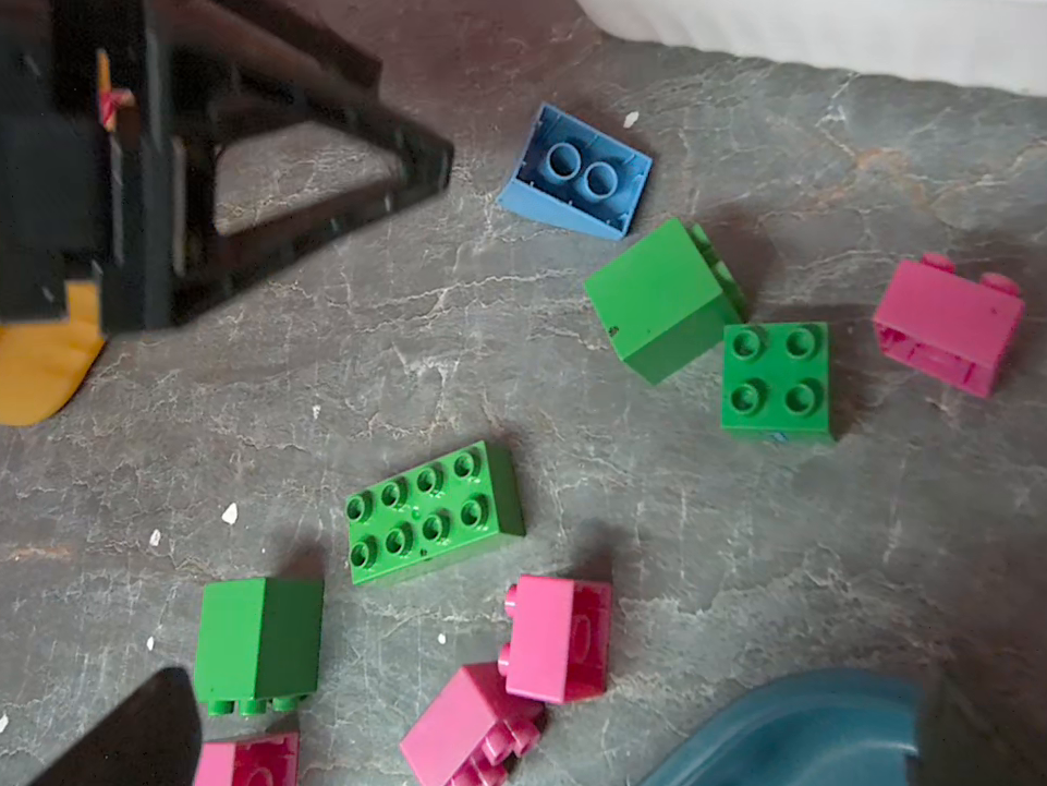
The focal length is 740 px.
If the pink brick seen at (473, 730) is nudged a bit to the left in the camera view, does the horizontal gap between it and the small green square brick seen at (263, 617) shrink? yes
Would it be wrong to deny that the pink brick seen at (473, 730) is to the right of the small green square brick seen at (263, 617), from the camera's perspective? yes
